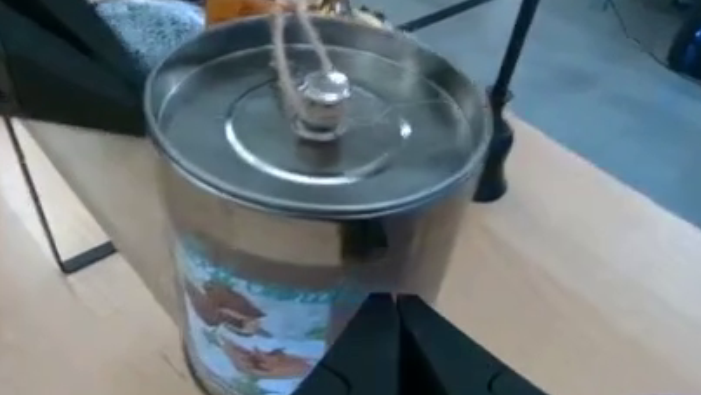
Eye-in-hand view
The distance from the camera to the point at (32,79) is 13 cm.
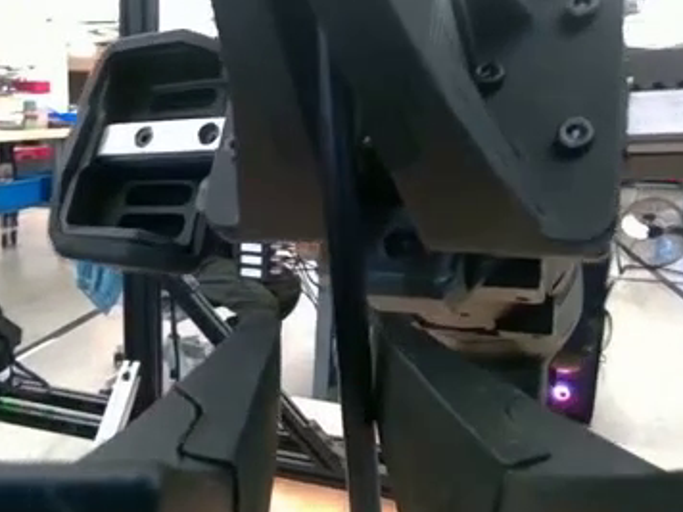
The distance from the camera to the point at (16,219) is 478 cm.
